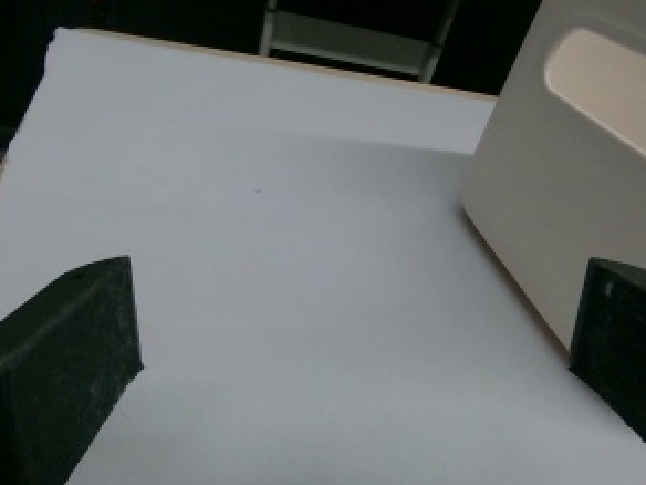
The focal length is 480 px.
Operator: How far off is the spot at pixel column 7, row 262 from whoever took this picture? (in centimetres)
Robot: 17.7 centimetres
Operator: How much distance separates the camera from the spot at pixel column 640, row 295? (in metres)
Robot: 0.087 metres
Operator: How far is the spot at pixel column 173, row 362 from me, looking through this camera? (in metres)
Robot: 0.161 metres
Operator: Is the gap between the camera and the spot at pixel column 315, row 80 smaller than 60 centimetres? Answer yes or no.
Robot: yes
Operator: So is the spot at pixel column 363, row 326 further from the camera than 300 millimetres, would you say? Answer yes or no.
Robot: no
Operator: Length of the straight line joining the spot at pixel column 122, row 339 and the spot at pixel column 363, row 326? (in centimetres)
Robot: 12.4 centimetres
